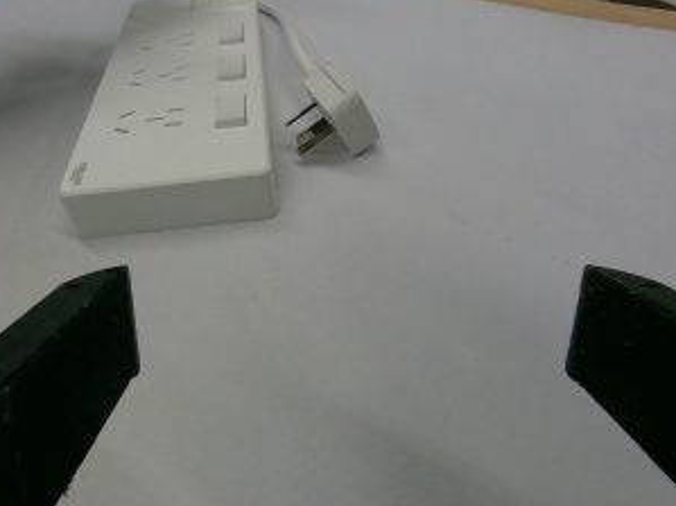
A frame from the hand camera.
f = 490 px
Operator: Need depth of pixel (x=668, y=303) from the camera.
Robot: I'd say 8.2 centimetres.
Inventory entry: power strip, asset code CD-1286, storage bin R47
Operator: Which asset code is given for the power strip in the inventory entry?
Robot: CD-1286
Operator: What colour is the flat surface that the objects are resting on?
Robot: White or pale grey
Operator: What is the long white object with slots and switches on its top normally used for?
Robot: Powering several electrical devices
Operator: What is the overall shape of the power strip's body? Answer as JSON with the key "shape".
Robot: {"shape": "rectangular"}
